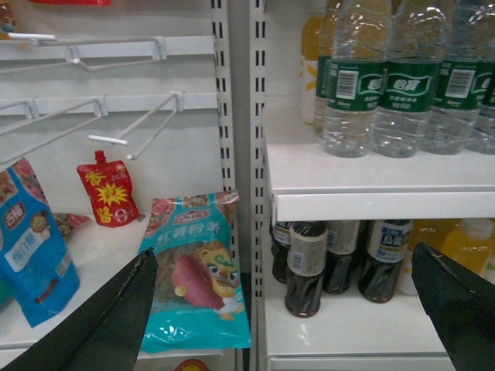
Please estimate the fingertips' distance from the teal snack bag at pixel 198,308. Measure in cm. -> Around 38.7 cm.
